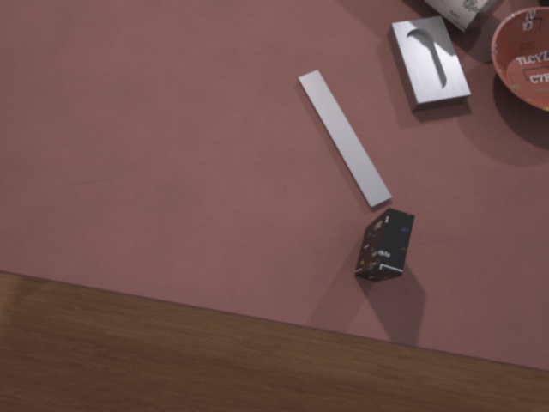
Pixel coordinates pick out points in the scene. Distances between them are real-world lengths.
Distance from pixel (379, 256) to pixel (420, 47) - 22 centimetres
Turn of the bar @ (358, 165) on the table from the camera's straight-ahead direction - 26°
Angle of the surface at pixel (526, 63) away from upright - 90°
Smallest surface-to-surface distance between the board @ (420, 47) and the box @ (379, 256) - 12 centimetres
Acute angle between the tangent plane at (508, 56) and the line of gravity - 47°
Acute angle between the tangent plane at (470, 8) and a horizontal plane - 70°
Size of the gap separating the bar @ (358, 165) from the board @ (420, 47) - 6 centimetres
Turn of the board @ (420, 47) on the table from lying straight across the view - 79°
